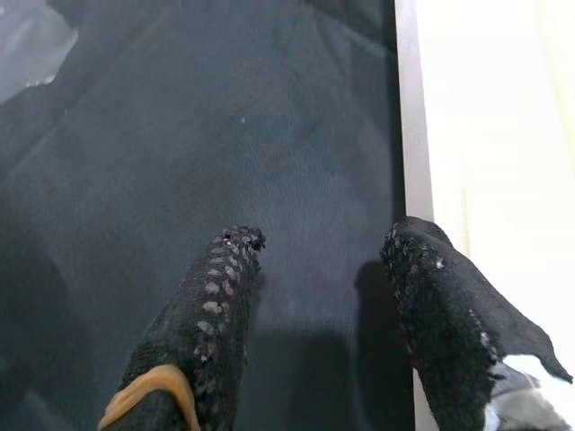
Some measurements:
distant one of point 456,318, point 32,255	Point 32,255
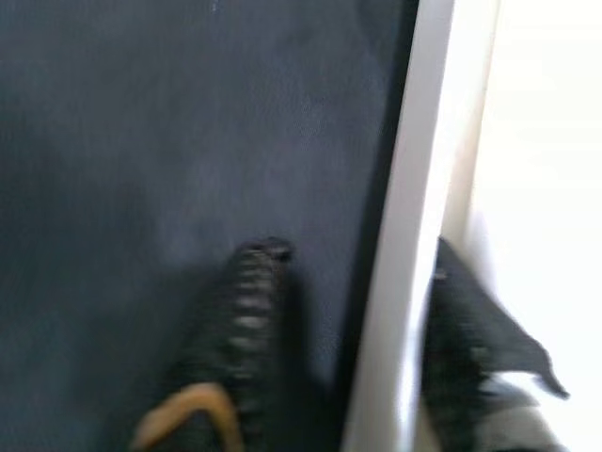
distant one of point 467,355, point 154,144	Point 154,144
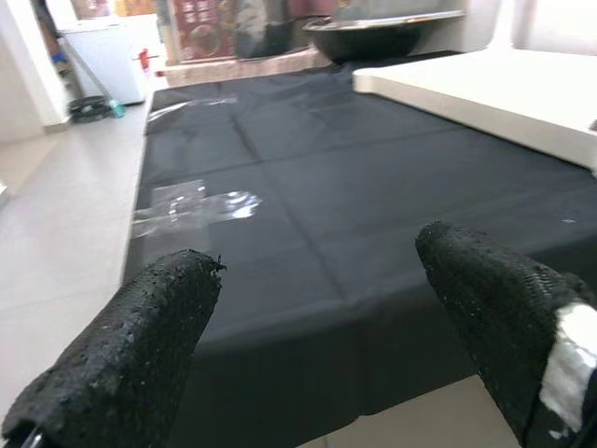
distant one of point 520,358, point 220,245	Point 220,245
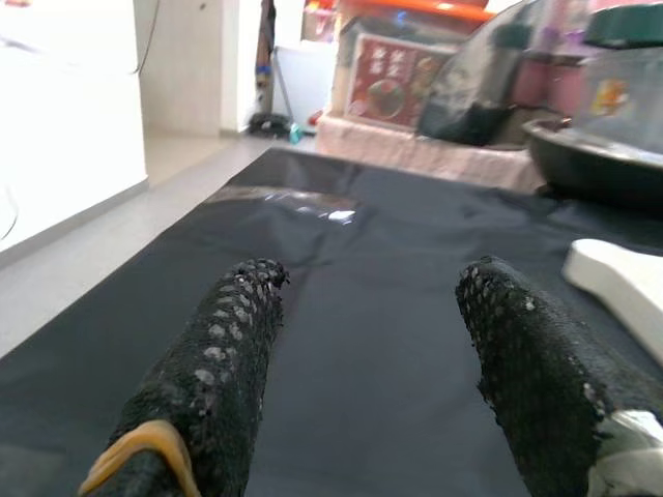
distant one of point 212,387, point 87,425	Point 87,425
